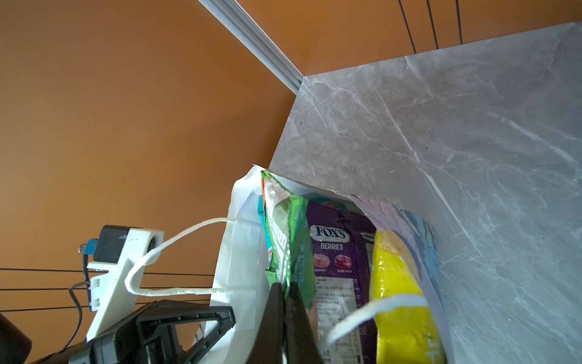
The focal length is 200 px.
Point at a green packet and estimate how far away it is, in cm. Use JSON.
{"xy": [289, 268], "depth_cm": 8.8}
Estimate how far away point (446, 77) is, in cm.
36.4
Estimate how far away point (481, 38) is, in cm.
34.1
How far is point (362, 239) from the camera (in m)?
0.214
